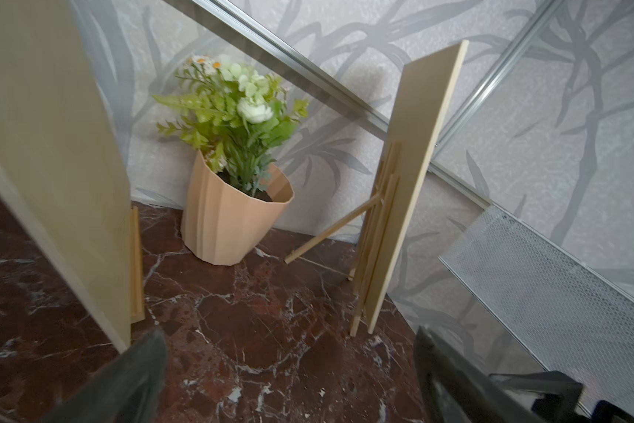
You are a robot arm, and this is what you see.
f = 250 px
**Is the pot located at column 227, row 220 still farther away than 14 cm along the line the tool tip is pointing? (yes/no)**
Yes.

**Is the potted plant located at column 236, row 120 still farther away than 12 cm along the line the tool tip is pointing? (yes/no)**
Yes.

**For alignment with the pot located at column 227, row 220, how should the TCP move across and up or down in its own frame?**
Left by 10.5 cm / down by 13.5 cm.

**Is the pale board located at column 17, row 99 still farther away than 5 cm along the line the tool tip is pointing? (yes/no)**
Yes.

